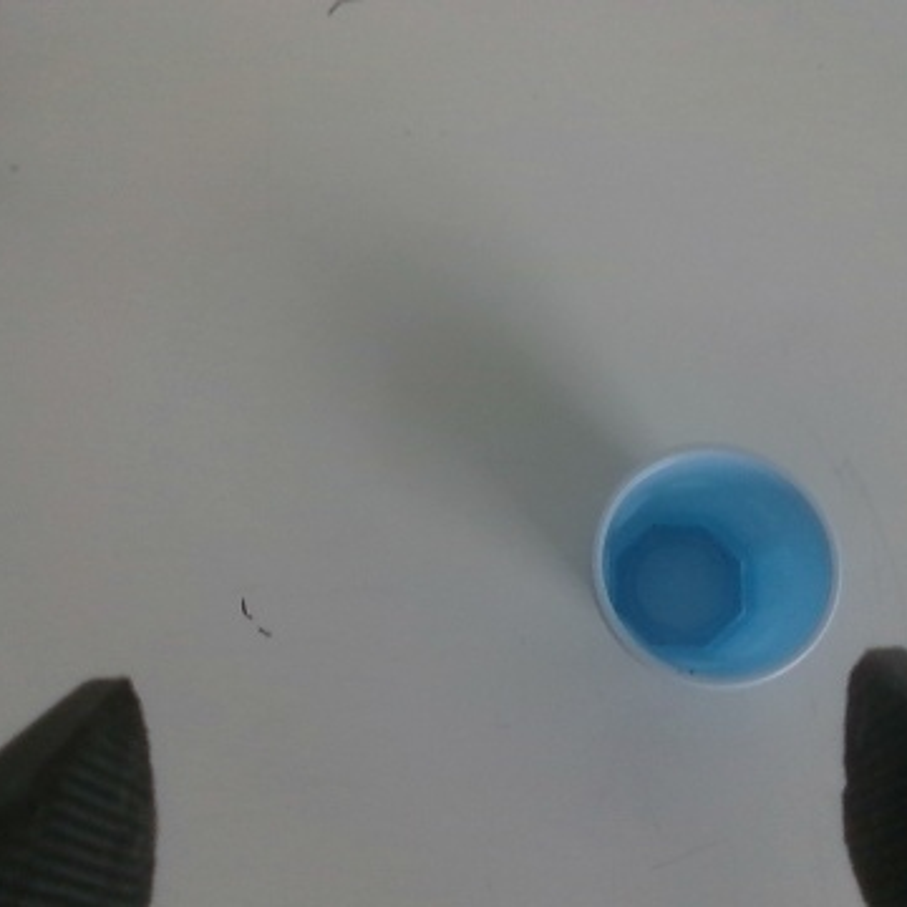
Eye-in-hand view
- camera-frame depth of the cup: 406 millimetres.
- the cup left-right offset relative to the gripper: 83 millimetres right.
